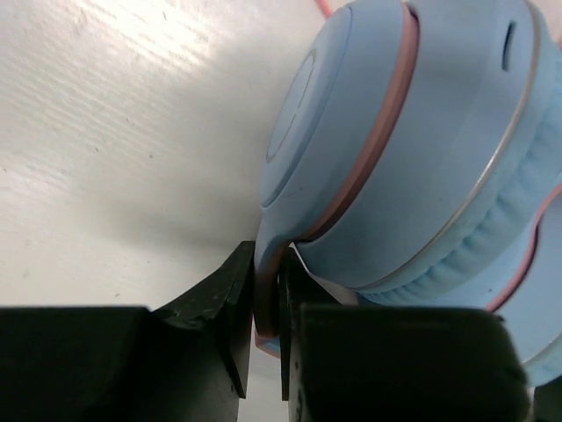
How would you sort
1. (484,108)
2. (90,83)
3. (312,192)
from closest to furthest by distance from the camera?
(484,108) → (312,192) → (90,83)

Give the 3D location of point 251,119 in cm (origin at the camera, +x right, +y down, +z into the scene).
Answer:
(-1.2, -3.9, 14.3)

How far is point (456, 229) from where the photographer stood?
0.261 ft

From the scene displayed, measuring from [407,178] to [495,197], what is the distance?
0.066 ft

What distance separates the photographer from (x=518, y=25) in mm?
72

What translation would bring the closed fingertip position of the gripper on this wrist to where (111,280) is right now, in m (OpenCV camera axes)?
(-0.072, 0.014, 0.008)

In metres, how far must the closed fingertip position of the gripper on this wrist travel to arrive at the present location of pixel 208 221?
0.030

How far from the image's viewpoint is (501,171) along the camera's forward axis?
2.93 inches

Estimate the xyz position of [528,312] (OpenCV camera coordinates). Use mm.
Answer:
(73, 29, 101)

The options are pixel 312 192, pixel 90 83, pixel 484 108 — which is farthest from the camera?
pixel 90 83

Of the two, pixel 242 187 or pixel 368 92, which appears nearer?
pixel 368 92

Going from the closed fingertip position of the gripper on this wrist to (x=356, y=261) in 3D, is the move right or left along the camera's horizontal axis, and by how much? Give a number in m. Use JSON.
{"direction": "right", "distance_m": 0.027}

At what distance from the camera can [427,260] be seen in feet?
0.282

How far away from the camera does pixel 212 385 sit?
64 millimetres

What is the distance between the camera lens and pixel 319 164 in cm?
9.1

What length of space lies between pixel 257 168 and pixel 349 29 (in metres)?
0.074

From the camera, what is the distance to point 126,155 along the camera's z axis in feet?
0.460

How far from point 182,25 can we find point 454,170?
0.110 m

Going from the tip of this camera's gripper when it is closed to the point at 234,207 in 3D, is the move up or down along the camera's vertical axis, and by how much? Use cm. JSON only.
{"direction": "up", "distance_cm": 1.9}

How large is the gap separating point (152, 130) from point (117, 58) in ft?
0.093

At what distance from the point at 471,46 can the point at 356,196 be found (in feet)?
0.134

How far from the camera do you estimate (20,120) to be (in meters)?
0.131

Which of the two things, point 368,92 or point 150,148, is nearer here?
point 368,92

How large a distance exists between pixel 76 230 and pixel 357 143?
0.418 feet

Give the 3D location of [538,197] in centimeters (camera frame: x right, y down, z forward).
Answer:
(5.9, -0.4, 7.9)

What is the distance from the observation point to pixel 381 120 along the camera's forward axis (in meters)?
0.077

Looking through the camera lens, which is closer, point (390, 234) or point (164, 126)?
point (390, 234)
